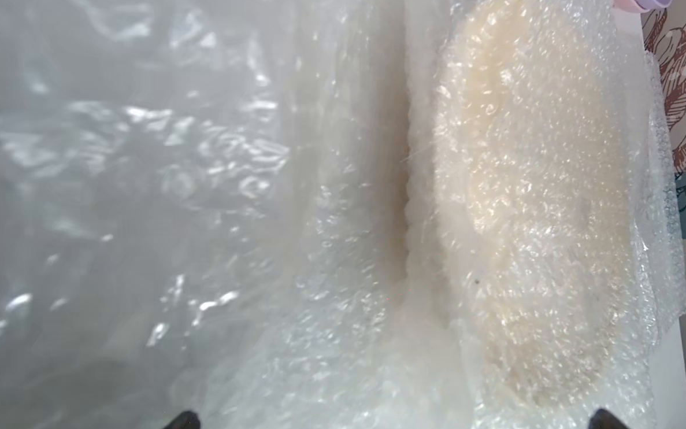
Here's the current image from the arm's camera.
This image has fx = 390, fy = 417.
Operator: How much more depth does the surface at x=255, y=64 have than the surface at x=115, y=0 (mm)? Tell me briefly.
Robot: Roughly 21 mm farther from the camera.
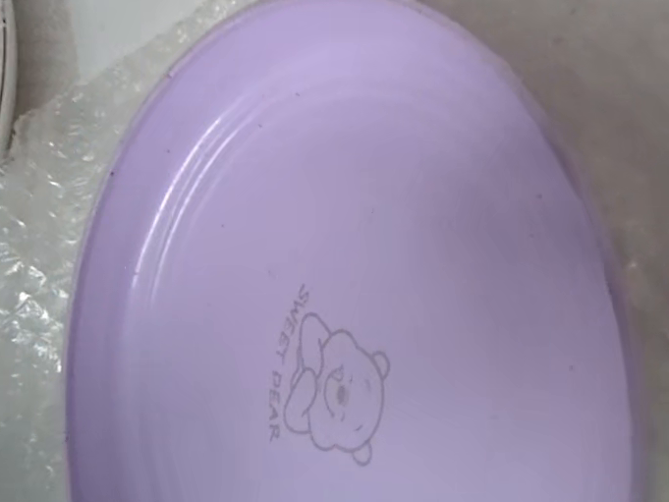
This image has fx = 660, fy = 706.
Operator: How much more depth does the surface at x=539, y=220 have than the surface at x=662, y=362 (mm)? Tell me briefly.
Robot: Roughly 21 mm farther from the camera.
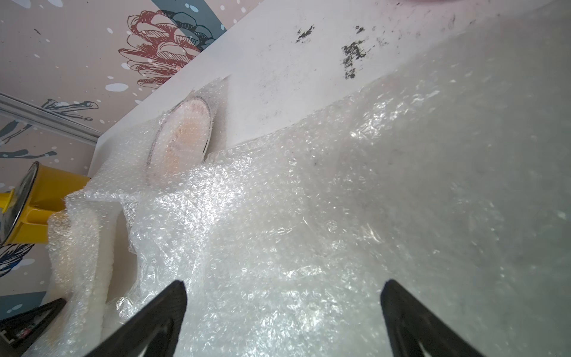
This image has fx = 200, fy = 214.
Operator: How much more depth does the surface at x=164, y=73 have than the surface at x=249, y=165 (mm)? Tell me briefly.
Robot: Roughly 269 mm farther from the camera.
